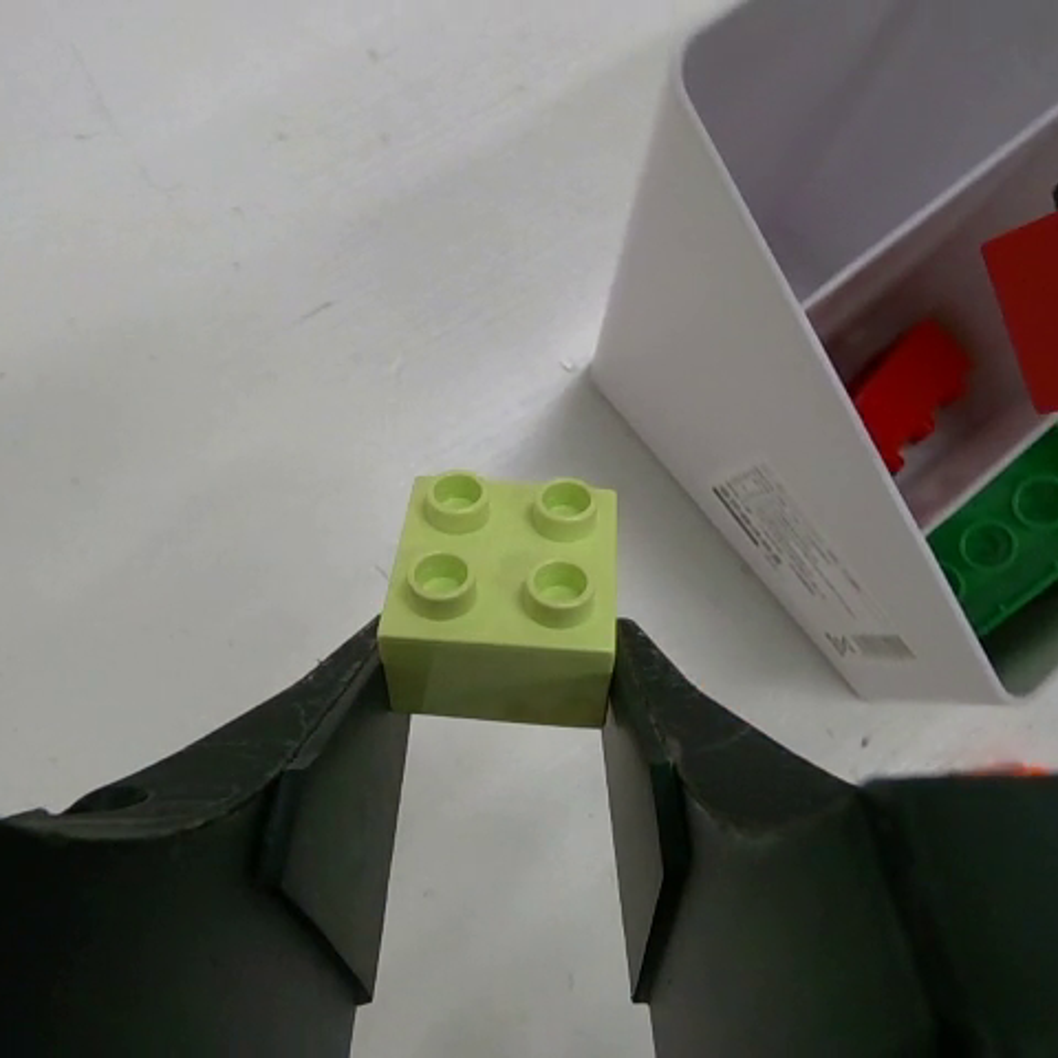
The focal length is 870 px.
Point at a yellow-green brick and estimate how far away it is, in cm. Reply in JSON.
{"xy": [497, 629], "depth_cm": 11.5}
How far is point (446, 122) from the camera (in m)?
0.293
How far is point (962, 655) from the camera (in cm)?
19.1
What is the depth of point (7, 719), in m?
0.238
